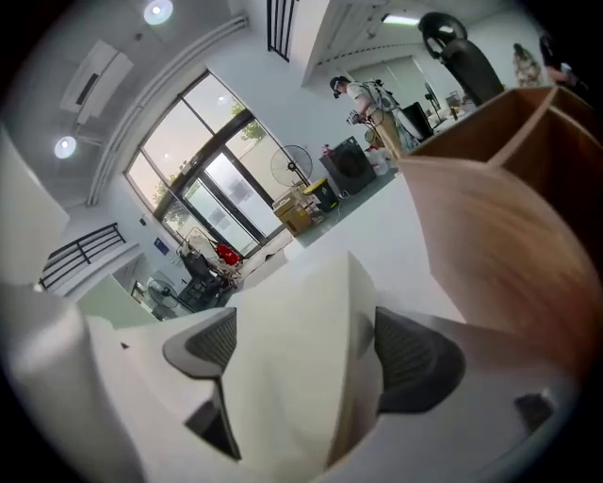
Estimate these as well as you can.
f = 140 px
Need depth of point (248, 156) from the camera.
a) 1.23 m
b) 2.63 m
b
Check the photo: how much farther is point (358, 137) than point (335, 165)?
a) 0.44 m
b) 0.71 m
a
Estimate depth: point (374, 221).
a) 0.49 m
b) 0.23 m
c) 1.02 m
b
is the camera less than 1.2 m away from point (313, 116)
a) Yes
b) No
b
